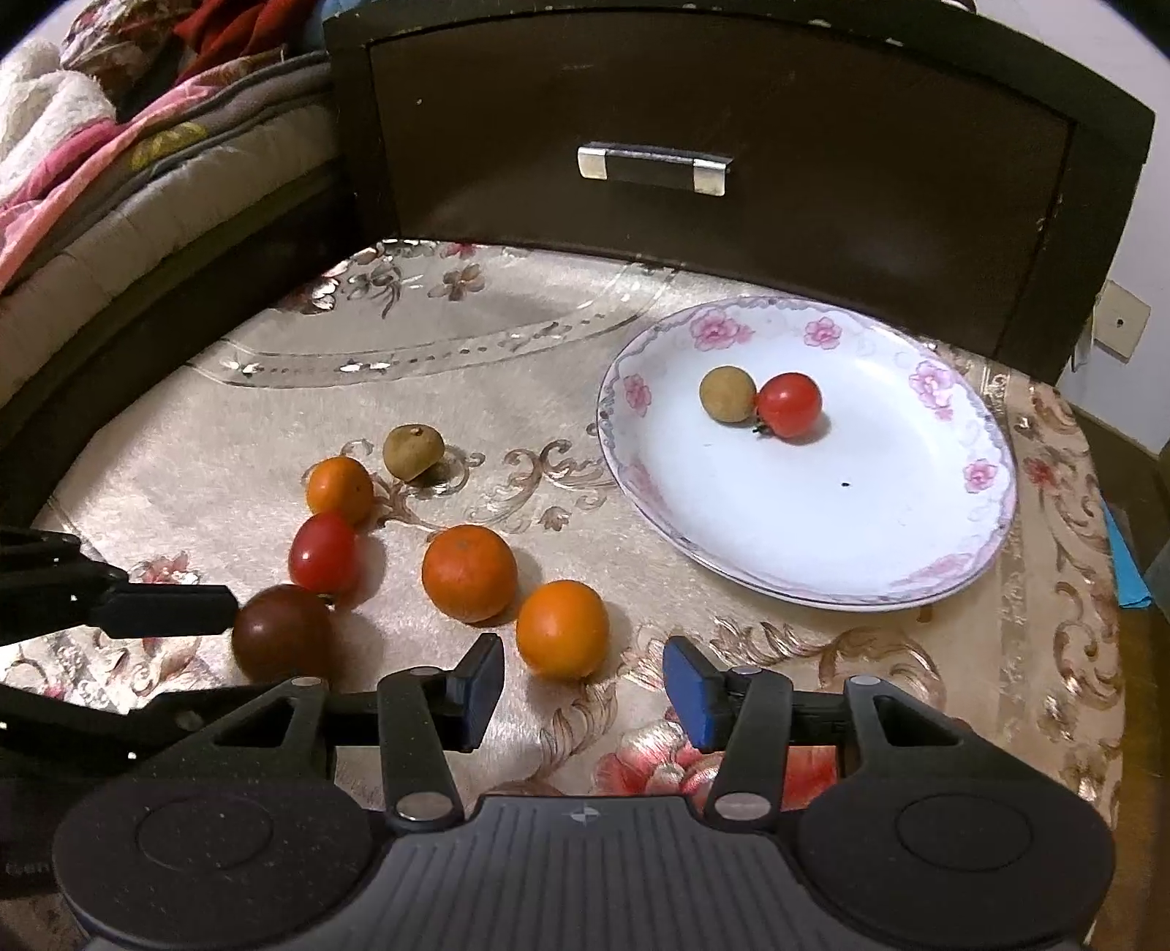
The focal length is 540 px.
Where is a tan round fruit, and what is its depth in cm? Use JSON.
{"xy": [725, 391], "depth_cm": 22.8}
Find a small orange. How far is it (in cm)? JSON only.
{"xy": [469, 566], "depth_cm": 18.2}
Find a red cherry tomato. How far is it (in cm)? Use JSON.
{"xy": [322, 556], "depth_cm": 18.9}
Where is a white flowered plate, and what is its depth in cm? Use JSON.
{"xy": [887, 510], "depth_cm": 20.0}
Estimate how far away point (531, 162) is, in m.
0.300
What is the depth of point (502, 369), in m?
0.286
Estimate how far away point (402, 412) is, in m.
0.270
